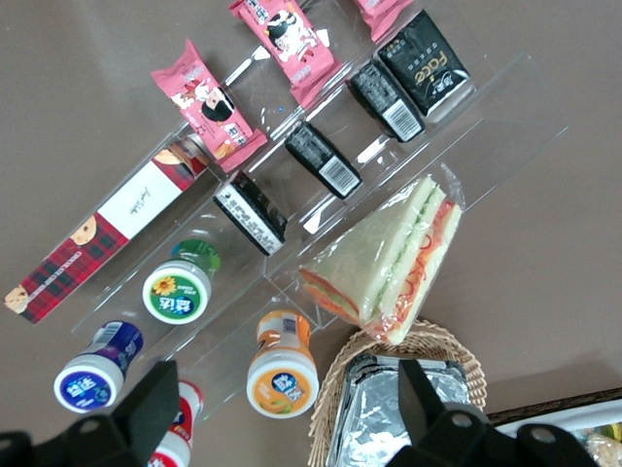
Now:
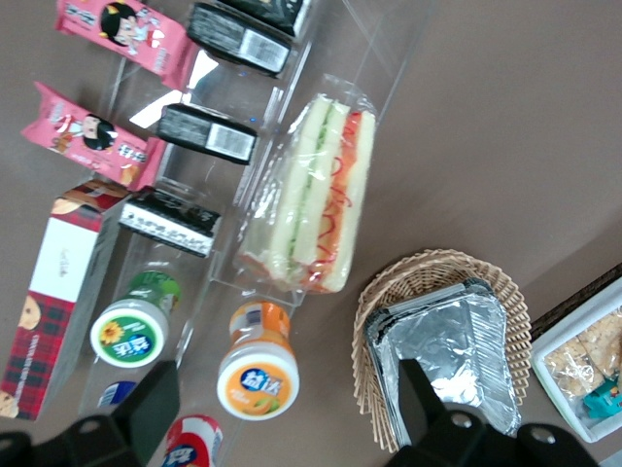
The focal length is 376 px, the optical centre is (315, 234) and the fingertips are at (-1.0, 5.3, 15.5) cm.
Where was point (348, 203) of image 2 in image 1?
[424, 277]
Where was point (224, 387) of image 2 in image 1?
[256, 379]
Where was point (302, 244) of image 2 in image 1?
[389, 299]
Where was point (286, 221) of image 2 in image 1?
[381, 275]
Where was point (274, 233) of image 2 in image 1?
[372, 281]
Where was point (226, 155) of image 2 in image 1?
[331, 184]
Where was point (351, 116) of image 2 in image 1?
[444, 203]
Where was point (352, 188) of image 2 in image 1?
[430, 265]
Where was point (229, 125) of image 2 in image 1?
[345, 162]
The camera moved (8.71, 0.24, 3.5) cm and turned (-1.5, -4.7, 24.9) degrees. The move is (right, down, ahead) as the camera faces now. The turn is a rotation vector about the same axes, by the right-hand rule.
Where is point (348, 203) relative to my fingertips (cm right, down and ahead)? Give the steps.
In image 1: (424, 277)
Lens distortion: small
Without the rotation = (424, 277) rotated by (1.5, 4.7, -24.9) degrees = (463, 211)
Parallax in x = 463 - 348 = 115 px
Pixels from centre = 463 - 315 = 148 px
Depth = (focal length * move right - pixels from centre * move ahead) / parallax = (376 * 8.71 - 148 * 3.5) / 115 = (3274.96 - 518) / 115 = 2756.96 / 115 = 24.0 cm
Right of the camera = (x - centre x) * depth / focal length = (348 - 315) * 24.0 / 376 = 2.1 cm
Down from the camera = (y - centre y) * depth / focal length = (203 - 234) * 24.0 / 376 = -2.0 cm
From the fingertips = (right, down, depth) - fingertips = (2.1, -2.0, 24.0) - (-1.0, 5.3, 15.5) = (3.1, -7.3, 8.5) cm
Would closing now pinch that exact spot? no
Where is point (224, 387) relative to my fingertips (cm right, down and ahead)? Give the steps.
In image 1: (256, 379)
Lens distortion: small
Without the rotation = (256, 379) rotated by (1.5, 4.7, -24.9) degrees = (350, 372)
Parallax in x = 350 - 224 = 126 px
Pixels from centre = 350 - 315 = 35 px
Depth = (focal length * move right - pixels from centre * move ahead) / parallax = (376 * 8.71 - 35 * 3.5) / 126 = (3274.96 - 122.5) / 126 = 3152.46 / 126 = 25.0 cm
Right of the camera = (x - centre x) * depth / focal length = (224 - 315) * 25.0 / 376 = -6.1 cm
Down from the camera = (y - centre y) * depth / focal length = (387 - 234) * 25.0 / 376 = 10.2 cm
From the fingertips = (right, down, depth) - fingertips = (-6.1, 10.2, 25.0) - (-1.0, 5.3, 15.5) = (-5.1, 4.9, 9.5) cm
Would closing now pinch that exact spot? no
